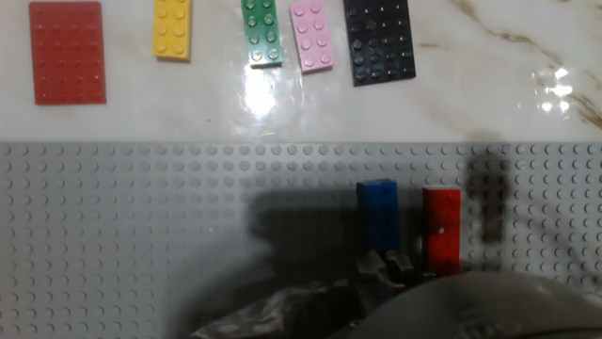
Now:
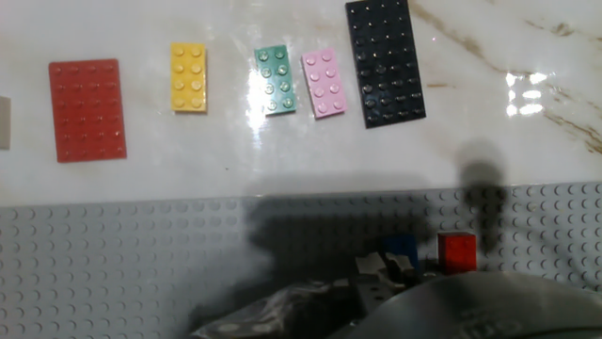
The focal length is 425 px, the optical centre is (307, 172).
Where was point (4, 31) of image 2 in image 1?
out of view
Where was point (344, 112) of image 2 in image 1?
[332, 68]
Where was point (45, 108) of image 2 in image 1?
[25, 49]
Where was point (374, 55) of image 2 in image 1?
[366, 10]
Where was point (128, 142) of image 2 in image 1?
[108, 87]
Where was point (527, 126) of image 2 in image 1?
[519, 93]
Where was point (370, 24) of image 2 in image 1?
out of view
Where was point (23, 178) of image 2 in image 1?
[0, 119]
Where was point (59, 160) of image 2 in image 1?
[37, 103]
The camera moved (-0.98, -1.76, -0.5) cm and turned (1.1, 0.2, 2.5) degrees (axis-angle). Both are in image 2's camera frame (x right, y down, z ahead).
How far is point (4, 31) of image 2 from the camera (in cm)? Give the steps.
Match in image 1: out of view, so can't triangulate
Depth ≈ 20.3 cm
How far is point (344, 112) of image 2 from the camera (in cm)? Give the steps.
Match in image 1: (332, 68)
Lens distortion: small
With the camera's turn undone = (332, 68) rotated by (-1.1, -0.2, -2.5) degrees = (326, 76)
Shift in y = 76 - 112 = -36 px
Pixels from centre = 76 - 172 = -96 px
Depth = (focal length · move down - pixels from centre · move ahead) / shift = (425 · (-1.76) - (-96) · (-0.5)) / (-36) = (-748 - 48) / (-36) = -796 / (-36) = 22.1 cm
